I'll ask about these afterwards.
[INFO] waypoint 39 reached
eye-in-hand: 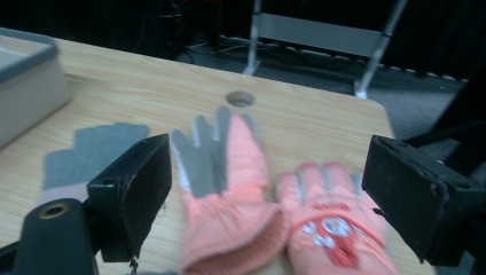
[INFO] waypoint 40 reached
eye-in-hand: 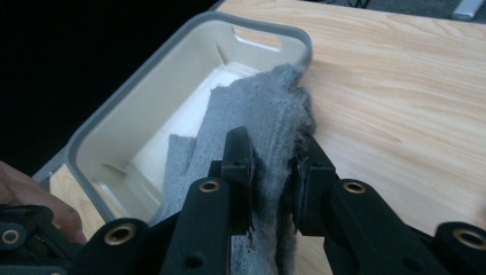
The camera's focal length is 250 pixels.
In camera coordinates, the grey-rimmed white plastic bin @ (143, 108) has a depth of 341 millimetres.
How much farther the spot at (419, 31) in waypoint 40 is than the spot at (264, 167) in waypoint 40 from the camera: 231 millimetres.
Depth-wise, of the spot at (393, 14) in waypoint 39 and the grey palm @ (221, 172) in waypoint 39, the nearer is the grey palm @ (221, 172) in waypoint 39.
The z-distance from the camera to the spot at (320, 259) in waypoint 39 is 200 millimetres.
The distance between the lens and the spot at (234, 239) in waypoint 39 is 199 millimetres.
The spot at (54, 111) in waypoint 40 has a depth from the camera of 678 millimetres.
